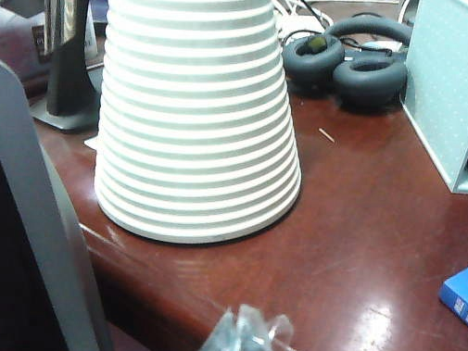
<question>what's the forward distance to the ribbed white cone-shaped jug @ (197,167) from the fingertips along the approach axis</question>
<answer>Approximately 18.0 centimeters</answer>
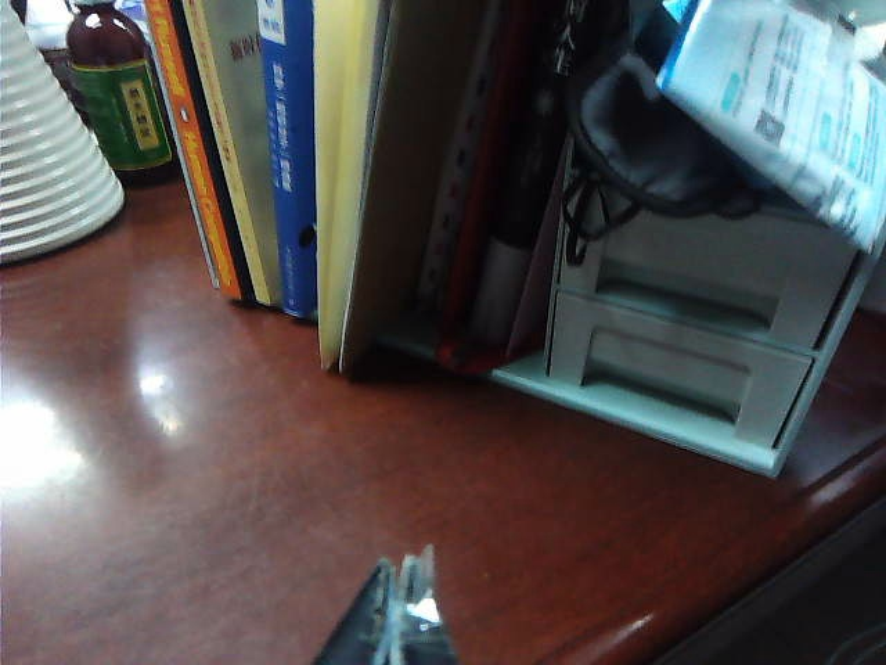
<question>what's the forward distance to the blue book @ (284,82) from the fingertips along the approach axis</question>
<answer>Approximately 25.6 centimeters</answer>
